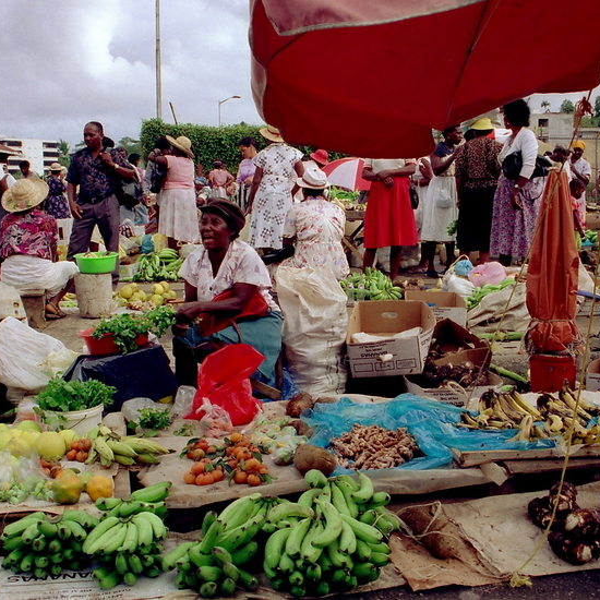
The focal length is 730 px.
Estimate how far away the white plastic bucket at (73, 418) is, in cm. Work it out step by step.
Edges: (44, 423), (103, 417)
Actual size ≈ 34.6 cm
Size in pixels = sqrt((103 - 44)^2 + (423 - 417)^2) = 59 px
Distance from the camera = focal length * actual size / size in pixels = 730 * 34.6 / 59 = 428.1 cm
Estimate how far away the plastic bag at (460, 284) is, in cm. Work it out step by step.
Edges: (441, 279), (473, 291)
Actual size ≈ 35.7 cm
Size in pixels = sqrt((473 - 441)^2 + (291 - 279)^2) = 34 px
Distance from the camera = focal length * actual size / size in pixels = 730 * 35.7 / 34 = 766.5 cm
